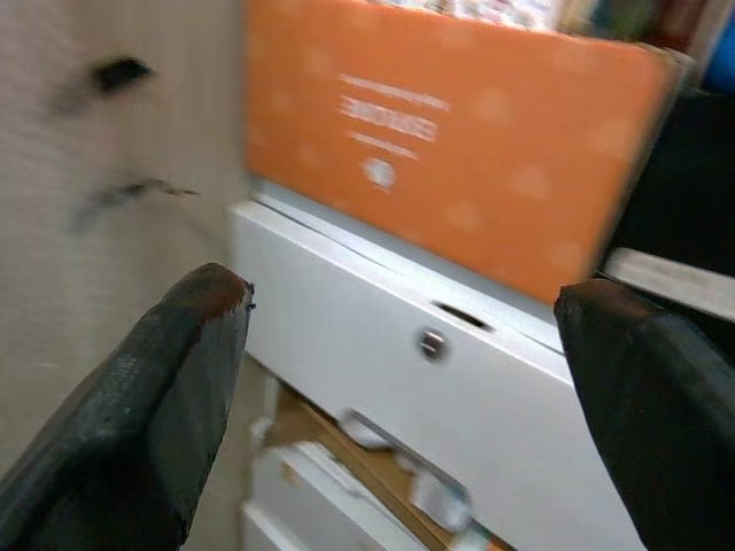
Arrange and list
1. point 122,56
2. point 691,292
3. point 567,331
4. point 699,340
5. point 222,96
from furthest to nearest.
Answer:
point 222,96 > point 122,56 > point 691,292 > point 567,331 > point 699,340

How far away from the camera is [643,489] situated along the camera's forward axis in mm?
71

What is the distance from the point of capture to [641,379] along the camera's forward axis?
70mm

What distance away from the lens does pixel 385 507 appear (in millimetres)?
430

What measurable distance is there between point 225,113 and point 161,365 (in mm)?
331

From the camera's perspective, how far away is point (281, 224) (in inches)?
14.70

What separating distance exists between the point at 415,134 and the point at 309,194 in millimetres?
110

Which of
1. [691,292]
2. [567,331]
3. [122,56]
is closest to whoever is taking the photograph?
[567,331]

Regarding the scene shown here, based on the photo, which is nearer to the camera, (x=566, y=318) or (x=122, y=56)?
(x=566, y=318)

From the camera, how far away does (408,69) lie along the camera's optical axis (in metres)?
0.267

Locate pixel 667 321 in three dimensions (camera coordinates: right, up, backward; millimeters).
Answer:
(45, -7, -70)

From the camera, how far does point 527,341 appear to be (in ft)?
0.908

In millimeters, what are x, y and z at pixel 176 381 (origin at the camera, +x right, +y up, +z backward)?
(-25, -15, -62)

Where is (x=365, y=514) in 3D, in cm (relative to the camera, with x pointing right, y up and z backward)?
(-0.1, -23.6, -45.4)

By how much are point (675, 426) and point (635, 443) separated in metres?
0.011

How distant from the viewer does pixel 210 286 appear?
0.276ft

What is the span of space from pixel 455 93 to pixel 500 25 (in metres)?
0.038

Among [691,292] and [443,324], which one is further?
[443,324]

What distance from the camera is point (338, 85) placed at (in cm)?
30.1

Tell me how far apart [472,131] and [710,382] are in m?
0.216

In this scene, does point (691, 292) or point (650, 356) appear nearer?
point (650, 356)

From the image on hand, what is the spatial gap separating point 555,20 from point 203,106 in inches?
9.30

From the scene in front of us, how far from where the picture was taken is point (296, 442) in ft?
1.682
